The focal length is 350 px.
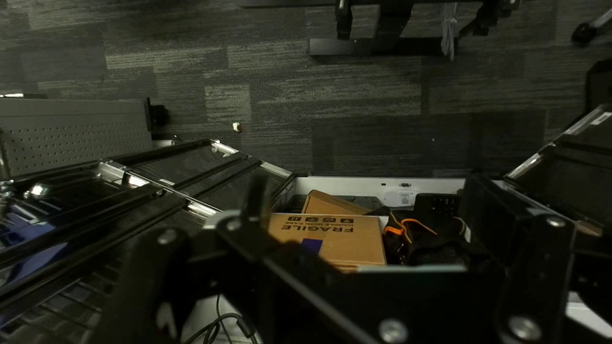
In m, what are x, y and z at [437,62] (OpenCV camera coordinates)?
(0.509, -0.430, 1.368)

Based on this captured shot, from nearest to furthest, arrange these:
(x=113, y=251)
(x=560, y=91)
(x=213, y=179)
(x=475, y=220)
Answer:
(x=475, y=220) → (x=113, y=251) → (x=213, y=179) → (x=560, y=91)

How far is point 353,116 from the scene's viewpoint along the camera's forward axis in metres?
1.458

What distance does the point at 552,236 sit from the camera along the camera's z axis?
10.8cm

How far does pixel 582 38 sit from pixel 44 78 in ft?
7.486

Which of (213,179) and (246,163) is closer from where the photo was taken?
(213,179)

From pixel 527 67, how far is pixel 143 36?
1.590m

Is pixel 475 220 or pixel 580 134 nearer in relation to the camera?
pixel 475 220

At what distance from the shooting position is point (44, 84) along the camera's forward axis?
5.562ft

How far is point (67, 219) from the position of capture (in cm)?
60.8

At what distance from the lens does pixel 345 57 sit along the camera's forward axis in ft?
4.664

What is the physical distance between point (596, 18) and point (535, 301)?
5.392 feet

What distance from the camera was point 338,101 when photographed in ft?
4.783

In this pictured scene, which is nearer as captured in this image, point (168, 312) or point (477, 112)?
point (168, 312)

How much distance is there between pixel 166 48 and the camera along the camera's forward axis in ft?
5.099

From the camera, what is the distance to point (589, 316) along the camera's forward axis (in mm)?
545

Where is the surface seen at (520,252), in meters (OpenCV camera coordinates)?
(0.057, 0.021, 0.094)

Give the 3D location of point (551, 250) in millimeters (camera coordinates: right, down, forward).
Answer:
(66, 21, 94)

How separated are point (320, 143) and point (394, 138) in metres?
0.309

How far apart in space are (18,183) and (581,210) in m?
1.252

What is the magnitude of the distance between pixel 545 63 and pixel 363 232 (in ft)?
3.393

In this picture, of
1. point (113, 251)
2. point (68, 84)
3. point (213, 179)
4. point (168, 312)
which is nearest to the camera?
point (168, 312)

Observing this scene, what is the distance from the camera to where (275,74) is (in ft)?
4.876
